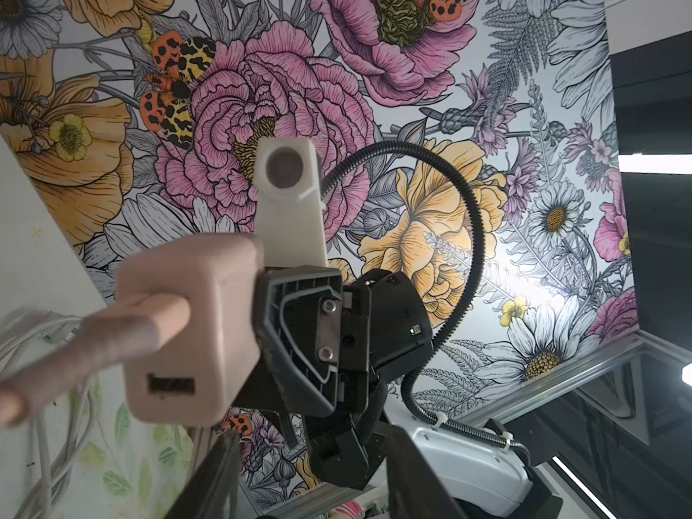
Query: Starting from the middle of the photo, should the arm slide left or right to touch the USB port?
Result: left
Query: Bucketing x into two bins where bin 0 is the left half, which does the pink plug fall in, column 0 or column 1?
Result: column 0
